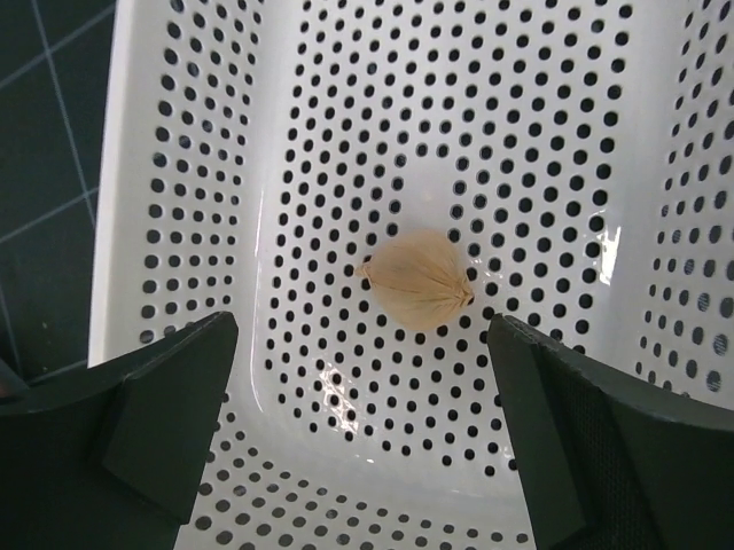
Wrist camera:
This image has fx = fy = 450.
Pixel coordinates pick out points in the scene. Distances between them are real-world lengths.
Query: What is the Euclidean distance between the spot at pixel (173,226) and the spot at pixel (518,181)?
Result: 16.4 centimeters
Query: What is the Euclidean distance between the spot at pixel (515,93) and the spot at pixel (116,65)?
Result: 17.6 centimeters
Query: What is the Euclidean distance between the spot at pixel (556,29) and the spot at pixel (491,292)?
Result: 12.6 centimeters
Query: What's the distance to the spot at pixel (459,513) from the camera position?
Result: 21.5 centimeters
